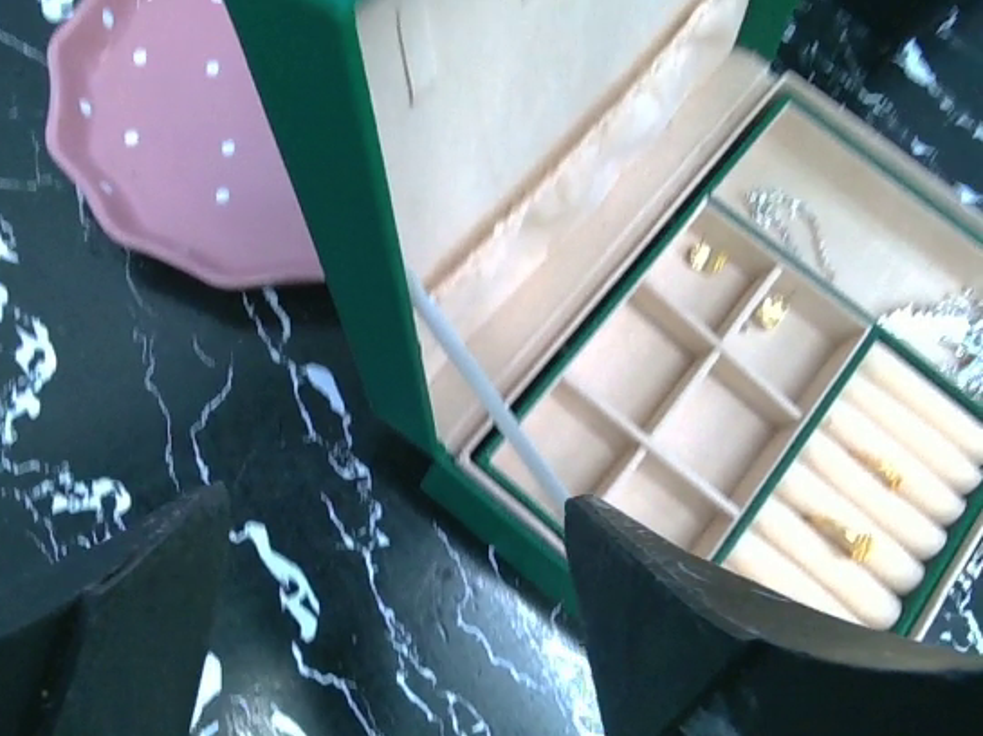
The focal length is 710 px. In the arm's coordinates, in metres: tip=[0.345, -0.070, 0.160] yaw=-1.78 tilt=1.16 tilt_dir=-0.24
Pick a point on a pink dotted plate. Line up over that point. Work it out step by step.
Pink dotted plate: at (159, 134)
Spot straight below the gripper: (375, 570)
Offset right in the picture ≈ -0.105 m
Offset up in the picture ≈ 0.193 m
Picture right, in the arm's axes = (cos(yaw), sin(yaw)) = (cos(-1.78), sin(-1.78)) = (-0.208, -0.978)
Picture up, in the arm's axes = (-sin(yaw), cos(yaw)) = (0.978, -0.208)
Move = offset right × picture right + offset up × picture up = -0.105 × (-0.208, -0.978) + 0.193 × (0.978, -0.208) = (0.211, 0.063) m
Goal = tip + move = (0.345, -0.070) + (0.211, 0.063) = (0.556, -0.007) m
Length of the move = √(0.211² + 0.063²) = 0.220 m
Already lined up (within 0.02 m)? 0.220 ≥ 0.02, so no
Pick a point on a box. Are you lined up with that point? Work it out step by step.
Box: at (504, 148)
Spot straight below the gripper: (375, 570)
Offset right in the picture ≈ 0.028 m
Offset up in the picture ≈ 0.103 m
Picture right, in the arm's axes = (cos(yaw), sin(yaw)) = (cos(-1.78), sin(-1.78)) = (-0.208, -0.978)
Picture up, in the arm's axes = (-sin(yaw), cos(yaw)) = (0.978, -0.208)
Move = offset right × picture right + offset up × picture up = 0.028 × (-0.208, -0.978) + 0.103 × (0.978, -0.208) = (0.095, -0.049) m
Goal = tip + move = (0.345, -0.070) + (0.095, -0.049) = (0.440, -0.119) m
Length of the move = √(0.095² + (-0.049)²) = 0.107 m
Lined up (within 0.02 m)? 0.107 ≥ 0.02, so no
